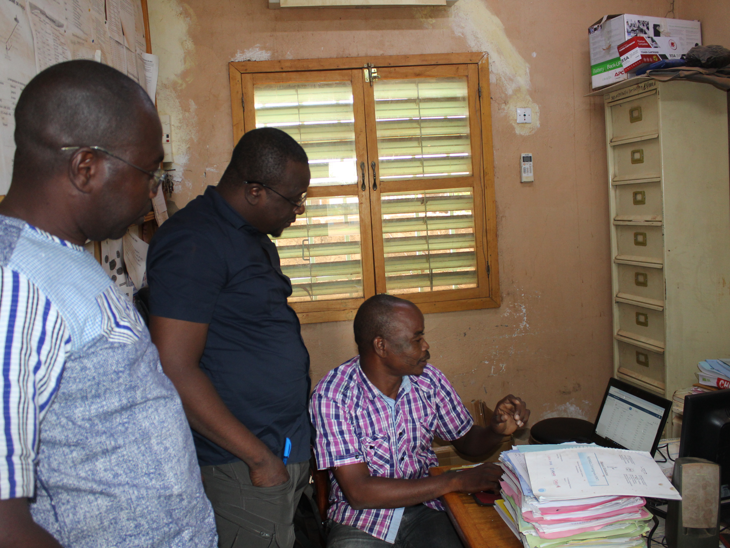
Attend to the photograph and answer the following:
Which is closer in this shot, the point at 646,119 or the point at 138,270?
the point at 138,270

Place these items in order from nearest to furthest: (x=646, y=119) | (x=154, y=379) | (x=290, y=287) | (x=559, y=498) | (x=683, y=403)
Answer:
(x=154, y=379) → (x=559, y=498) → (x=290, y=287) → (x=683, y=403) → (x=646, y=119)

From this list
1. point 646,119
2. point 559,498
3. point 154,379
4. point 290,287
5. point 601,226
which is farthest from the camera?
point 601,226

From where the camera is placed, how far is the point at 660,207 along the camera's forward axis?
273cm

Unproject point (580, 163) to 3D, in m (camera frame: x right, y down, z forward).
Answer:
(1.36, -0.69, 3.28)

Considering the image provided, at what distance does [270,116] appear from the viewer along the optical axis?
9.87 ft

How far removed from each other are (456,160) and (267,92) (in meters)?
1.19

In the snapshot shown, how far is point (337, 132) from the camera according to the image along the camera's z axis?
3.05m

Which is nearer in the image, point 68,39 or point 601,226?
point 68,39

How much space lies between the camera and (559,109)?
3242 millimetres

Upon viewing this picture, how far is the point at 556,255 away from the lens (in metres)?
3.29

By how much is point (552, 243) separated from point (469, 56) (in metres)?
1.25

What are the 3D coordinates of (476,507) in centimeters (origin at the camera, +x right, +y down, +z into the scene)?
(31, 65, 145)

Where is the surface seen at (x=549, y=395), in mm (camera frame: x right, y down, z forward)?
(1176, 775, 3332)

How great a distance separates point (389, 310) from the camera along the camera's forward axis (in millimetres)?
1804

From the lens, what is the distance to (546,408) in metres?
3.33

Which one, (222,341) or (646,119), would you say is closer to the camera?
(222,341)

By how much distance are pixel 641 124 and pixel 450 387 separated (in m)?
1.92

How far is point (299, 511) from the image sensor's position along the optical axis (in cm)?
181

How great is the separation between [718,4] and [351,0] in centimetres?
207

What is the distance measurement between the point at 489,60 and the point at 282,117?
1300mm

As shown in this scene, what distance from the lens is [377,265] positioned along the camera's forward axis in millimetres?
3108

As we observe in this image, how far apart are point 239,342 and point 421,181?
199 cm
